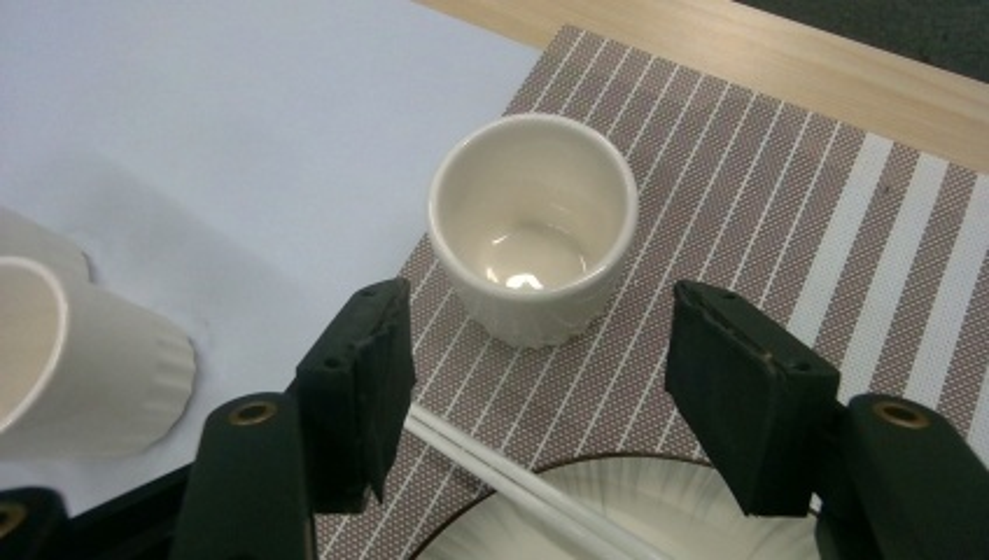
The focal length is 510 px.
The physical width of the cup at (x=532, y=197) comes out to 59 millimetres.
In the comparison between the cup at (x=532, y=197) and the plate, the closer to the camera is the plate.
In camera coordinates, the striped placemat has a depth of 215 millimetres.
